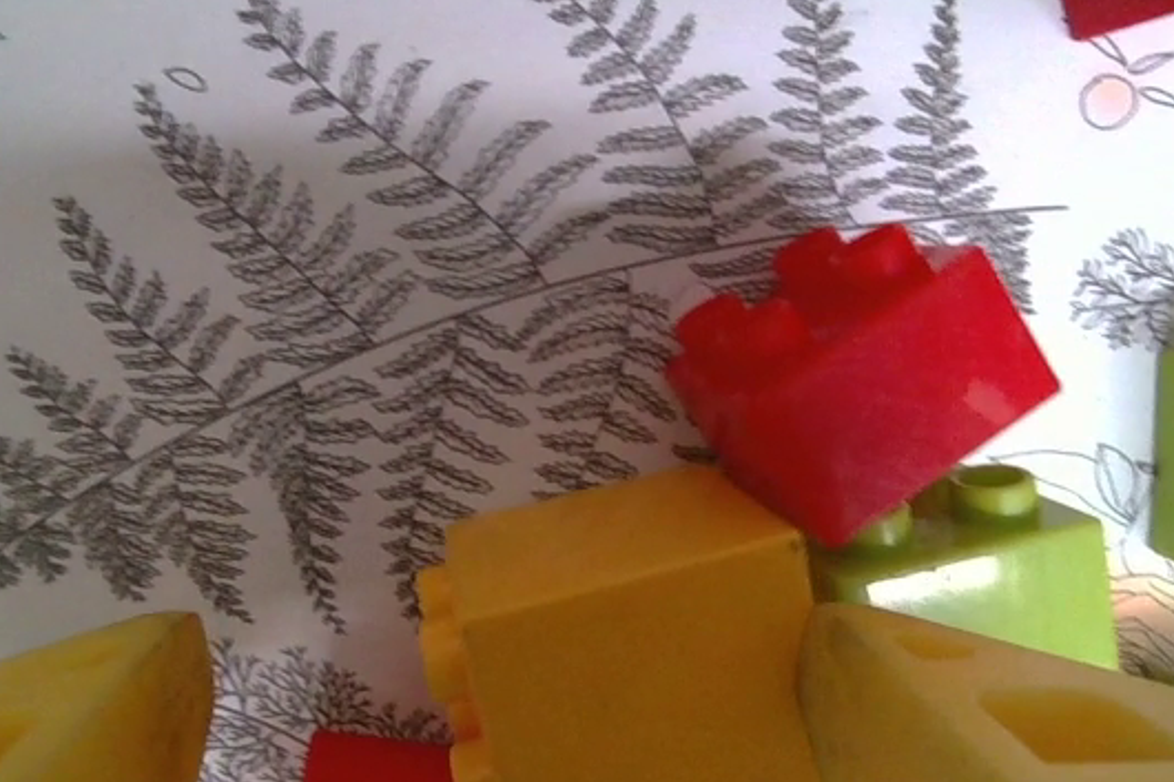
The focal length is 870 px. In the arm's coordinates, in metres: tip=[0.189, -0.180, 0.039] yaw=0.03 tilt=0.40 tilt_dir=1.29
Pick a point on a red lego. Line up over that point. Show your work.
Red lego: pixel (838, 395)
Where the gripper would land: (504, 647)
Gap right in the picture ≈ 0.037 m
Gap up in the picture ≈ 0.027 m
Picture right, in the arm's axes = (cos(yaw), sin(yaw)) = (cos(0.03), sin(0.03)) = (1.000, 0.030)
Picture up, in the arm's axes = (-sin(yaw), cos(yaw)) = (-0.030, 1.000)
Move = gap right × picture right + gap up × picture up = 0.037 × (1.000, 0.030) + 0.027 × (-0.030, 1.000) = (0.036, 0.028) m
New position = tip + move = (0.189, -0.180) + (0.036, 0.028) = (0.225, -0.152) m
Distance to move = √(0.036² + 0.028²) = 0.046 m
Lined up before moving (within 0.02 m)? 0.046 ≥ 0.02, so no
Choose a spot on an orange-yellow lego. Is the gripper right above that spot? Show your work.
Orange-yellow lego: pixel (610, 630)
Where the gripper would land: (504, 647)
Gap right in the picture ≈ 0.011 m
Gap up in the picture ≈ 0.003 m
Picture right, in the arm's axes = (cos(yaw), sin(yaw)) = (cos(0.03), sin(0.03)) = (1.000, 0.030)
Picture up, in the arm's axes = (-sin(yaw), cos(yaw)) = (-0.030, 1.000)
Move = gap right × picture right + gap up × picture up = 0.011 × (1.000, 0.030) + 0.003 × (-0.030, 1.000) = (0.011, 0.003) m
New position = tip + move = (0.189, -0.180) + (0.011, 0.003) = (0.200, -0.177) m
Distance to move = √(0.011² + 0.003²) = 0.011 m
Lined up (within 0.02 m)? 0.011 < 0.02, so yes
